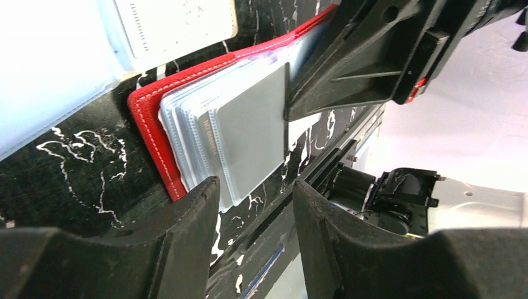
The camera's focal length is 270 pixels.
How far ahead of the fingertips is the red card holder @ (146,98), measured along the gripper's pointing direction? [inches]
0.6 inches.
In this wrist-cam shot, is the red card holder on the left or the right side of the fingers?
Easy: left.
